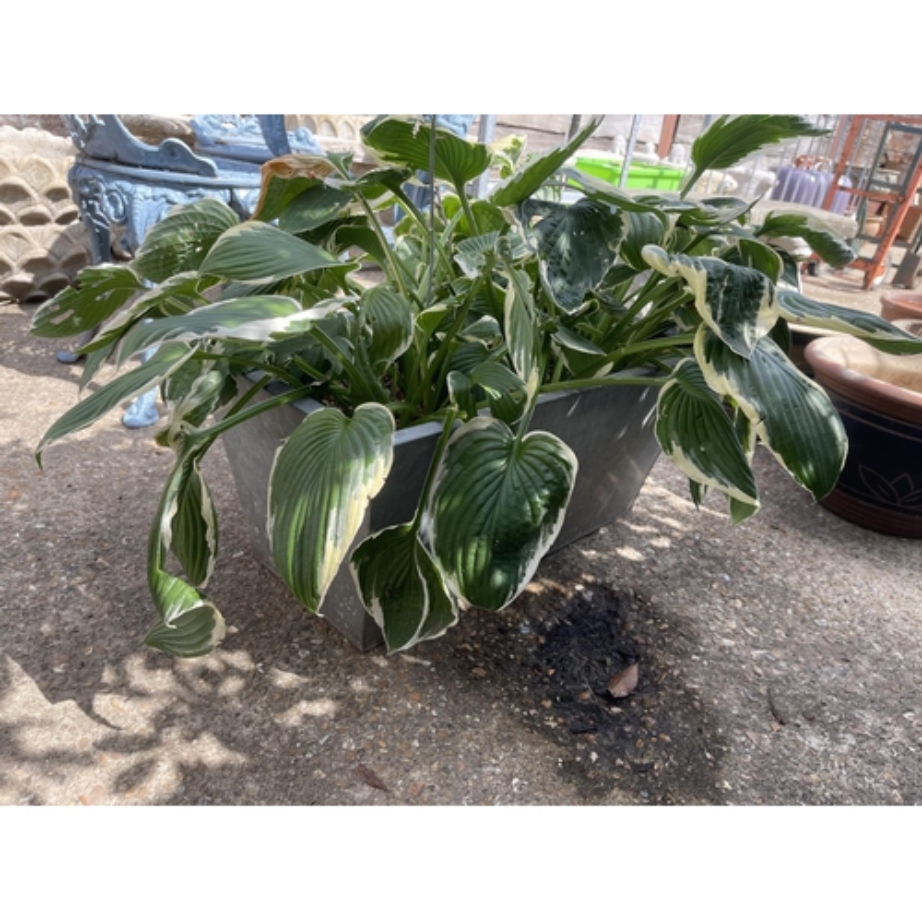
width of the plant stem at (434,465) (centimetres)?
0.7cm
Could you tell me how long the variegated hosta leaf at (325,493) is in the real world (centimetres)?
16.4cm
